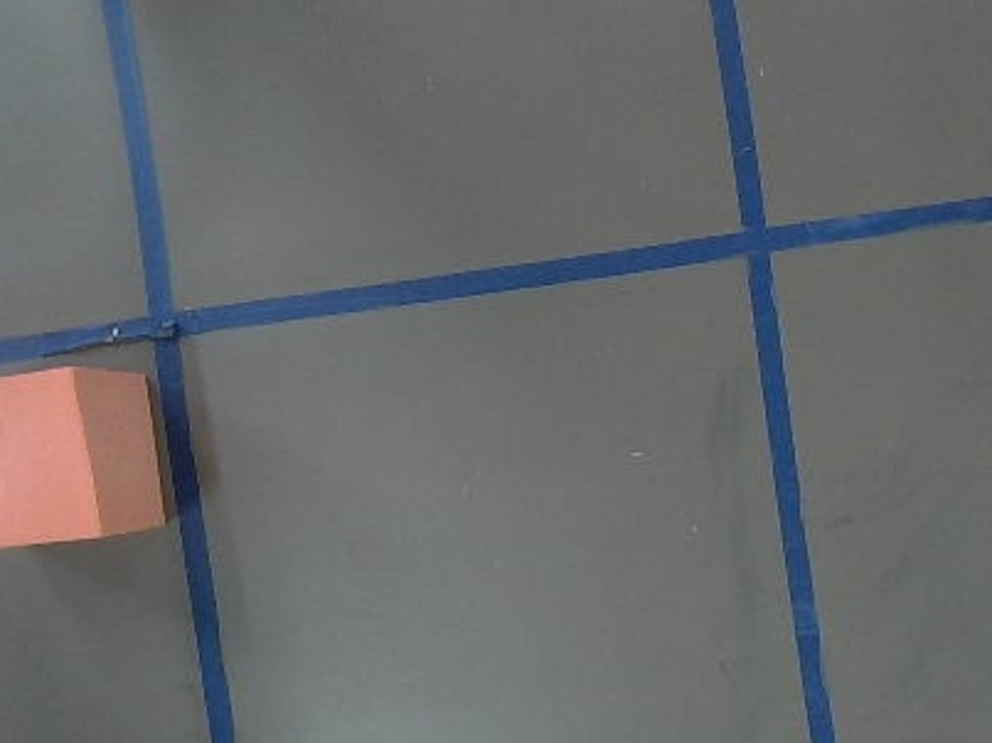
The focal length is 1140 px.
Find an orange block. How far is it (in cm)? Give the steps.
Position in the image: (45, 453)
Endpoints: (32, 376), (51, 539)
Size in pixels = √((51 − 32)² + (539 − 376)²) = 164 px
True size ≈ 5.9 cm
Distance from the camera = focal length × true size ÷ size in pixels = 1140 × 5.9 ÷ 164 = 41.0 cm
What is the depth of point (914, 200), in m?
0.462
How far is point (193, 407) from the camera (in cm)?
46.1
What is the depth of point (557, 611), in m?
0.466
